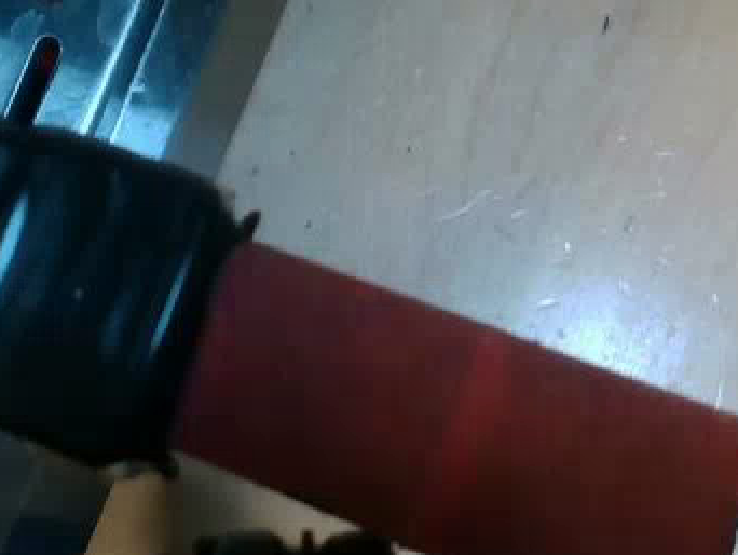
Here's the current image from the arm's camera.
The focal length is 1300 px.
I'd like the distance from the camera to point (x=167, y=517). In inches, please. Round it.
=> About 12 inches.
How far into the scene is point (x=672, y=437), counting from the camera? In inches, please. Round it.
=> About 4 inches.
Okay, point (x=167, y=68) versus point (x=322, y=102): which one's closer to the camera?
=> Point (x=167, y=68).
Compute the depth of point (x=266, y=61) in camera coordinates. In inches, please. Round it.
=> About 12 inches.
